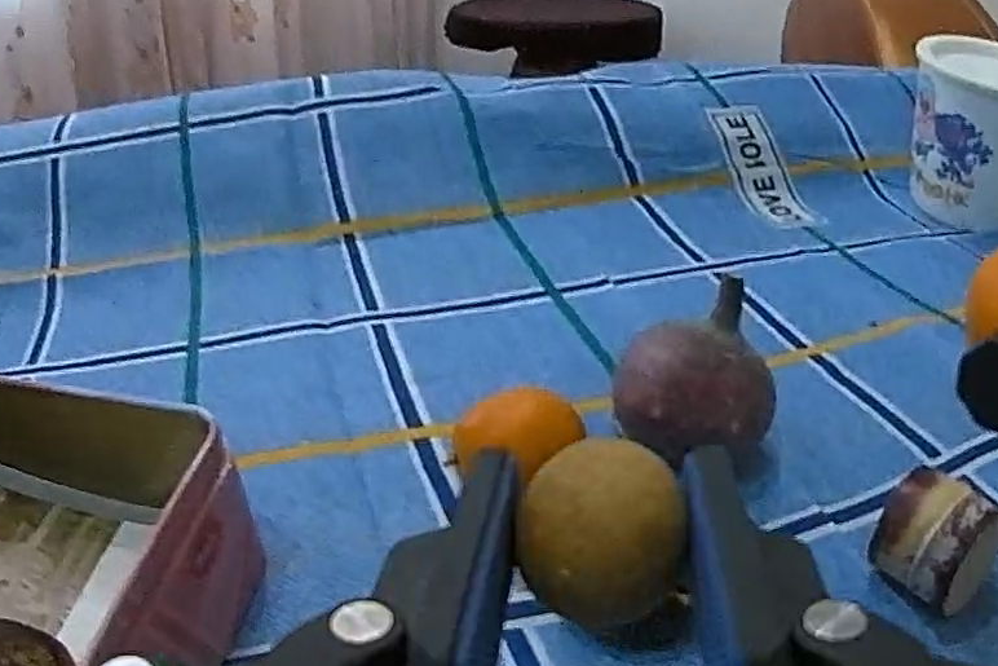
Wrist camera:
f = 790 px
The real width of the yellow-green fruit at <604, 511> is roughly 0.024 m.
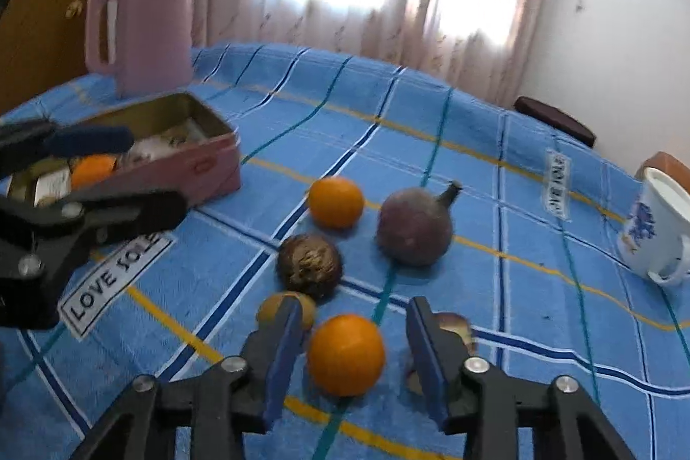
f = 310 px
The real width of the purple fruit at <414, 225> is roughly 0.045 m.
